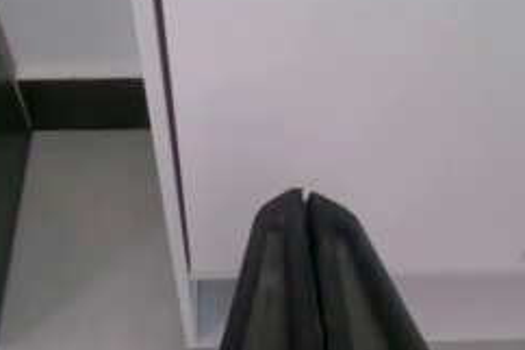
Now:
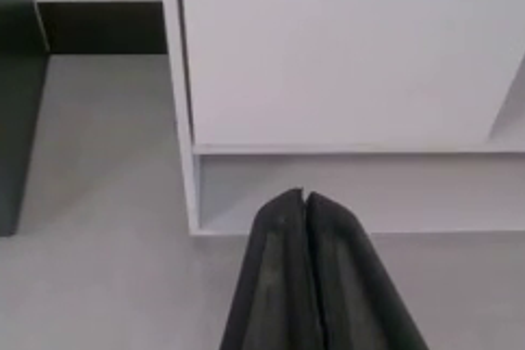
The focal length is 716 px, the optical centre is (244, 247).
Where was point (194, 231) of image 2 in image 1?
[190, 344]
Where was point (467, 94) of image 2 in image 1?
[500, 222]
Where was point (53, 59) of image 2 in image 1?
[36, 136]
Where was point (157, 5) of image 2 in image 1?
[148, 81]
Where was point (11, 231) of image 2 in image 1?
out of view
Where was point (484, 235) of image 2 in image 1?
[509, 340]
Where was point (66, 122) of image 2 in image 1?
[50, 211]
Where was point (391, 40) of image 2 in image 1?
[417, 175]
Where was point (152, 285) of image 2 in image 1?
out of view
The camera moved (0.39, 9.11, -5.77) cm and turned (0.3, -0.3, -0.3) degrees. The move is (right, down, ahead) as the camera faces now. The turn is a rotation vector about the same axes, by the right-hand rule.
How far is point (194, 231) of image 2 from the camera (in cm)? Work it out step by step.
Match in image 1: (190, 344)
Lens distortion: small
Corrected for the turn = (190, 344) rotated by (-0.3, 0.3, 0.3) degrees = (193, 348)
Shift in y = 348 - 231 = 117 px
Pixels from centre = 348 - 247 = 101 px
Depth = (focal length × move down - pixels from centre × move ahead) / shift = (716 × 9.11 - 101 × (-5.77)) / 117 = (6522.76 - (-582.77)) / 117 = 7105.53 / 117 = 60.7 cm
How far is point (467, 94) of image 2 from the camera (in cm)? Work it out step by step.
Match in image 1: (500, 222)
Lens distortion: small
Corrected for the turn = (500, 222) rotated by (-0.3, 0.3, 0.3) degrees = (504, 227)
Shift in y = 227 - 94 = 133 px
Pixels from centre = 227 - 247 = -20 px
Depth = (focal length × move down - pixels from centre × move ahead) / shift = (716 × 9.11 - (-20) × (-5.77)) / 133 = (6522.76 - 115.4) / 133 = 6407.36 / 133 = 48.2 cm
